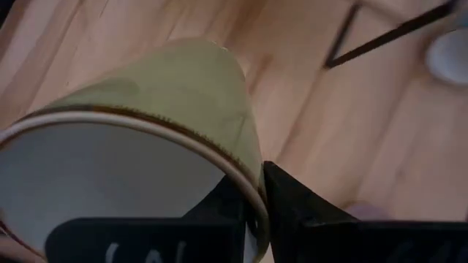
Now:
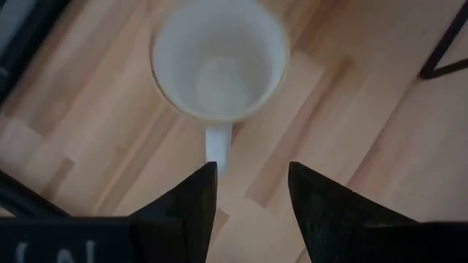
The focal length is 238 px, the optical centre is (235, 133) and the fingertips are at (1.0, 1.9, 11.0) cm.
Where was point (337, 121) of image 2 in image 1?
[264, 108]
